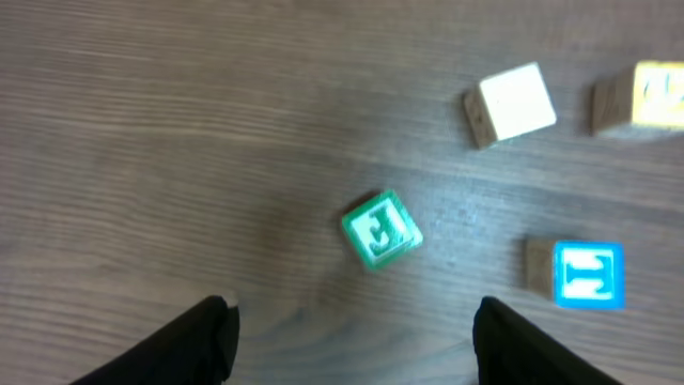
- The green-topped cube at (383,233) less wide than 2 centimetres?
- No
- depth from camera for the cream wooden cube at (509,107)
- Approx. 16.8 centimetres
